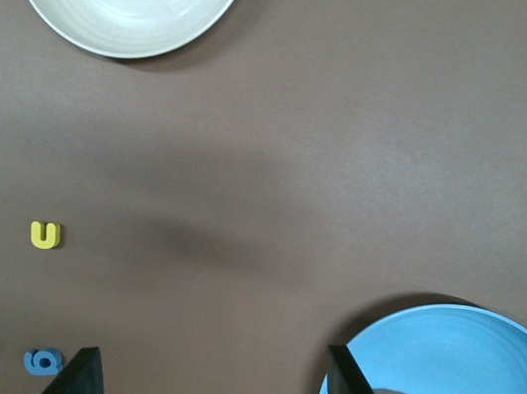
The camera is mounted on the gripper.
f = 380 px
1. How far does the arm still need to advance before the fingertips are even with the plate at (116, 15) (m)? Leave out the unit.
0.174
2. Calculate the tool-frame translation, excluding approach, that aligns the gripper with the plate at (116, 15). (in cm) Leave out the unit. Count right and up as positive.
-9.0, 20.3
